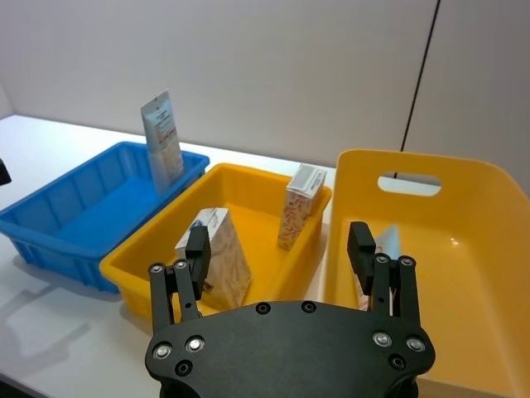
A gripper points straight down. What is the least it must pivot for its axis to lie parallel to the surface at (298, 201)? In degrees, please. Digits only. 2
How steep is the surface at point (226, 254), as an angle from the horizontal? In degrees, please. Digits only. 78
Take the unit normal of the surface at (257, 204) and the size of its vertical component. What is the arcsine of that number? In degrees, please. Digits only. 1
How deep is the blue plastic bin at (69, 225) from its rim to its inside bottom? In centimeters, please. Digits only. 7
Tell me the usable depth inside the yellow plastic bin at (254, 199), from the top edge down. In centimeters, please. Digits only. 7
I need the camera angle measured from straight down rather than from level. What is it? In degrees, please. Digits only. 55
